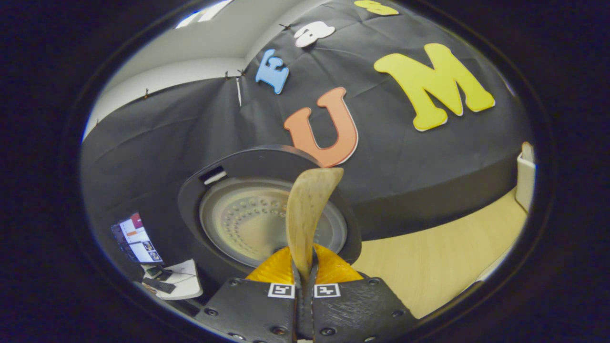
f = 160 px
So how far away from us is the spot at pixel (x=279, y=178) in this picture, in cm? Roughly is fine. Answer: 14
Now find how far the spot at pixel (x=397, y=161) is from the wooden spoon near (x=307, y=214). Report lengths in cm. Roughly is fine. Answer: 45
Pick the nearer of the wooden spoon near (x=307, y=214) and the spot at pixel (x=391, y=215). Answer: wooden spoon near (x=307, y=214)
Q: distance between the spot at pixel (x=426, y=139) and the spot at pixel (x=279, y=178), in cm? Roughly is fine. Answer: 46
